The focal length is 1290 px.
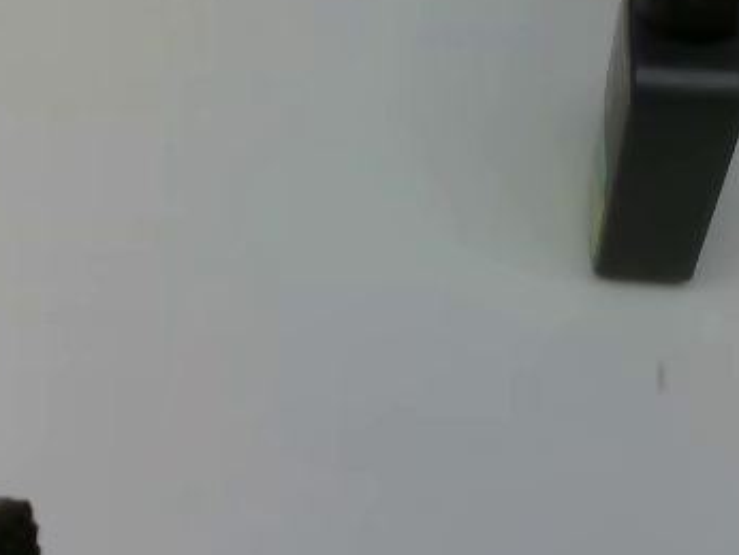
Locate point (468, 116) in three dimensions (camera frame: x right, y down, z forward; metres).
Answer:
(0.036, -0.059, 0.471)

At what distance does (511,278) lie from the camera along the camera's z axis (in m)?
0.43

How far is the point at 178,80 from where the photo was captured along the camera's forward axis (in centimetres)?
48.1

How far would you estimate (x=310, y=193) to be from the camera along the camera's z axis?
45.3cm

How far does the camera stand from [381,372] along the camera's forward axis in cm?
41.4

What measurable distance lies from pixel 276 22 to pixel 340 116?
0.05 m

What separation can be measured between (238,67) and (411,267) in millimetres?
110

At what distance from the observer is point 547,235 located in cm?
44.2

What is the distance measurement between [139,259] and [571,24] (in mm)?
189

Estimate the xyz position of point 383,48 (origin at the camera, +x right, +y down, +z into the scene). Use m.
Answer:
(0.005, -0.087, 0.489)

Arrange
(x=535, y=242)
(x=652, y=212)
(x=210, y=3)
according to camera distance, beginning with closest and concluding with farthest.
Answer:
(x=652, y=212) → (x=535, y=242) → (x=210, y=3)

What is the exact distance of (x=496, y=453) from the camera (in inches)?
15.70

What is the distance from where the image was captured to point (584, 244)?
0.44 metres

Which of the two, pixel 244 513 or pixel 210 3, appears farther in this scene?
pixel 210 3

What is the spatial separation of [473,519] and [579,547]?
0.03m

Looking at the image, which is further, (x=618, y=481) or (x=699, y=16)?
(x=618, y=481)

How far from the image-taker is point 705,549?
382 millimetres

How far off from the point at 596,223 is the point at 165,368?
0.15m

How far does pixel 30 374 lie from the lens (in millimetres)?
415

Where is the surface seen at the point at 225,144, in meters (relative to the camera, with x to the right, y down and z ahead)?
(-0.052, -0.048, 0.465)

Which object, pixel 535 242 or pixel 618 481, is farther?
pixel 535 242

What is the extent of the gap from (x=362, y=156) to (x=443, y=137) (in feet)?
0.10

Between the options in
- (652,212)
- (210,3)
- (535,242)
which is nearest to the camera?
(652,212)
